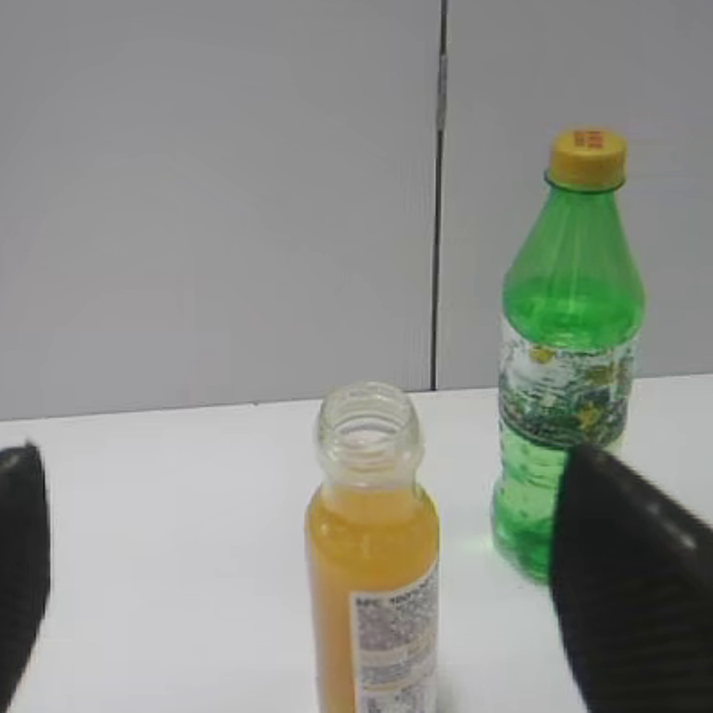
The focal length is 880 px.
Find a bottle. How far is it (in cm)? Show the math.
Position in the image: (373, 523)
Opposite edges: (308, 559), (436, 559)
Size in the image = 436 − 308 = 128 px
Real size ≈ 4.8 cm
Distance = focal length × real size ÷ size in the image = 880 × 4.8 ÷ 128 = 33.0 cm
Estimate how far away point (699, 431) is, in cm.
57.5
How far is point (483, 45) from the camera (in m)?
0.498
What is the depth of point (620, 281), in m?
0.386
